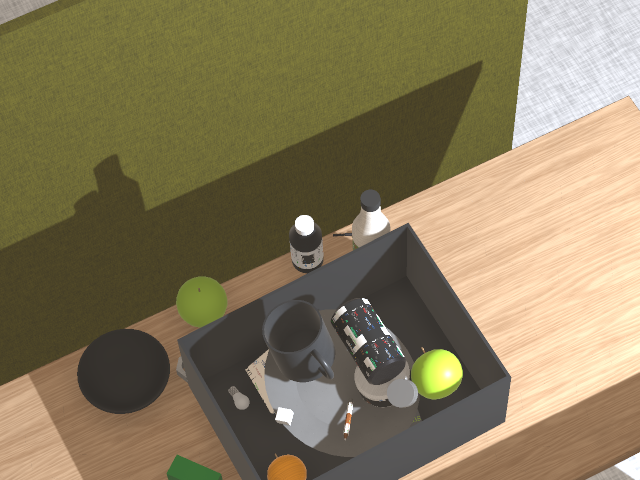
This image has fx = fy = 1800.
**Question:** Which is closer to where the photo was taken from, the point at (280, 235) or the bottle @ (306, 244)? Use a full sentence.
**Answer:** Looking at the point at (280, 235) and the bottle @ (306, 244), the camera sits closer to the bottle @ (306, 244).

**Question:** Tell me the distance from the viewpoint to the bowl @ (123, 371). [cm] A rough figure will do. Use a full sentence.
**Answer:** The bowl @ (123, 371) has a depth from the camera of 285 centimetres.

**Question:** Can you tell how far the point at (493, 107) is from the camera? [cm] A rough figure will do. Use a full sentence.
**Answer:** From the look of it, the point at (493, 107) is 362 centimetres from the camera.

**Question:** Tell me how far into the scene the mug @ (299, 341) sits, measured from the camera. [cm] A rough figure will do. Use a full sentence.
**Answer:** The distance between the lens and the mug @ (299, 341) is 273 centimetres.

**Question:** Tell me the distance from the camera to the can @ (368, 341). [cm] A rough figure will do. Use a full sentence.
**Answer:** The distance between the lens and the can @ (368, 341) is 266 centimetres.

**Question:** Find the depth of the point at (428, 406). [cm] A rough figure will do. Use a full sentence.
**Answer:** From the lens, the point at (428, 406) is about 280 centimetres away.

